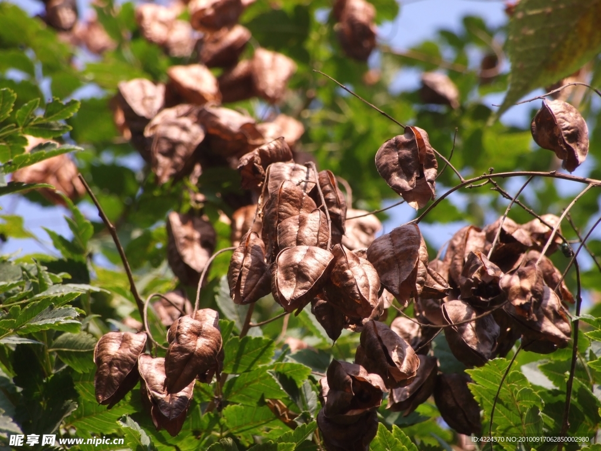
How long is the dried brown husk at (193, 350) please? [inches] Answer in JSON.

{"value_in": 1.6}

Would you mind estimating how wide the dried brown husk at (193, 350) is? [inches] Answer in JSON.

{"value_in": 1.1}

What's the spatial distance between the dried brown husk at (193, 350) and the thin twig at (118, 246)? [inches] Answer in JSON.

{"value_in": 3.3}

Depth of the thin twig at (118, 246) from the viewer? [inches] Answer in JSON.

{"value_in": 20.7}

